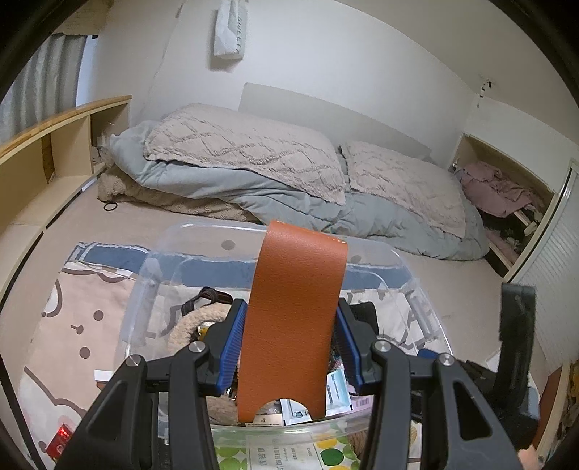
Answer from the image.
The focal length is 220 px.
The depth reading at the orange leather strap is 10.4 centimetres.
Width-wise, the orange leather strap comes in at 4.3 centimetres.
